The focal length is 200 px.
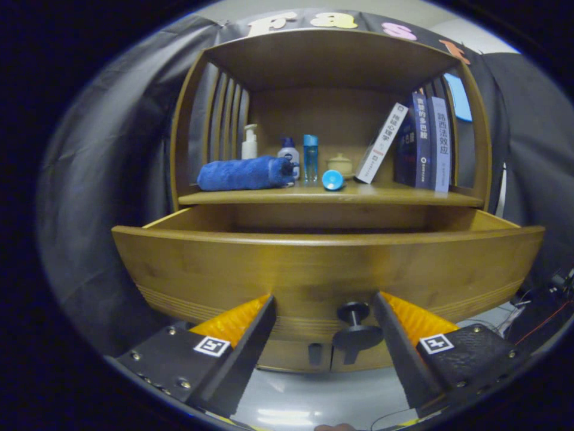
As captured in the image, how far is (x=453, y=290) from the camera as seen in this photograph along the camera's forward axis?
4.61 inches

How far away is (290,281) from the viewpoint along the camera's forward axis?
0.456ft

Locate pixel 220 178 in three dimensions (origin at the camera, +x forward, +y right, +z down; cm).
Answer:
(32.8, -12.0, -7.5)

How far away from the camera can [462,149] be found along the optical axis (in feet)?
1.679

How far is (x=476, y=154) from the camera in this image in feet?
0.677

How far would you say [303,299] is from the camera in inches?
5.55

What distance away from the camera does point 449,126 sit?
10.64 inches

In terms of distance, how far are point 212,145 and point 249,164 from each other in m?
0.151

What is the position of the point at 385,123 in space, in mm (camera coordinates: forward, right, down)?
(364, 214, -252)

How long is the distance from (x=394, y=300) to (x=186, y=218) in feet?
0.966

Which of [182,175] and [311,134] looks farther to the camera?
[311,134]

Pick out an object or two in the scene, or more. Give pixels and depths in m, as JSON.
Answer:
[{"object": "white pump bottle", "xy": [249, 143], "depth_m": 0.490}, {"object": "blue-capped bottle", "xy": [289, 152], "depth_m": 0.511}, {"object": "rolled blue towel", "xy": [244, 173], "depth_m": 0.320}, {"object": "small lidded jar", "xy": [339, 164], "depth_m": 0.468}, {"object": "countertop", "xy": [418, 197], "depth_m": 0.237}]

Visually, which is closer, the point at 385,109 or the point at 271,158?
the point at 271,158

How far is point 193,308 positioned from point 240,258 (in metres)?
0.105

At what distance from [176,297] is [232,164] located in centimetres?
26.0

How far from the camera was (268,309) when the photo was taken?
123 mm

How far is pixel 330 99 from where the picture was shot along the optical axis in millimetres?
516

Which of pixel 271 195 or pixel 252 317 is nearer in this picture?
pixel 252 317
